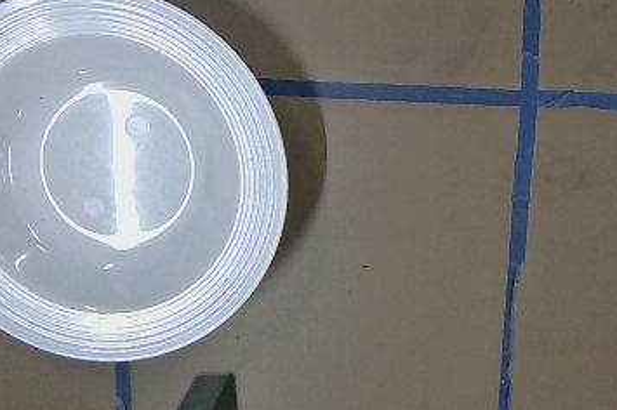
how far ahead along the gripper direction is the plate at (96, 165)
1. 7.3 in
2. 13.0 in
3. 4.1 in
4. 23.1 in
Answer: 2. 13.0 in
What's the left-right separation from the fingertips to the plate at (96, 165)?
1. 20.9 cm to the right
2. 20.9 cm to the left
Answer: 2. 20.9 cm to the left
